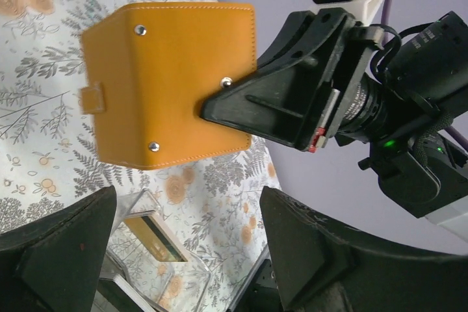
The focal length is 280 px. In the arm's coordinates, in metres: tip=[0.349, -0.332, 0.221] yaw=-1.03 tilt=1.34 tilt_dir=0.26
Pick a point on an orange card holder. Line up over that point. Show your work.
Orange card holder: at (166, 49)
Where the gripper would land: (32, 222)
Gap right in the image ≈ -0.016 m (as if seen from straight overhead; perspective puts the point's pixel right of the landing spot)
Gap up in the image ≈ 0.089 m
Image right, in the arm's axes = (cos(yaw), sin(yaw)) = (cos(-1.03), sin(-1.03)) = (0.515, -0.857)
Image up, in the arm's axes = (-sin(yaw), cos(yaw)) = (0.857, 0.515)
Move = gap right · image right + gap up · image up = -0.016 · (0.515, -0.857) + 0.089 · (0.857, 0.515) = (0.068, 0.060) m
New position = tip + move = (0.349, -0.332) + (0.068, 0.060) = (0.417, -0.272) m
Distance to move = √(0.068² + 0.060²) = 0.091 m
Lined up before moving (within 0.02 m)? 0.091 ≥ 0.02, so no
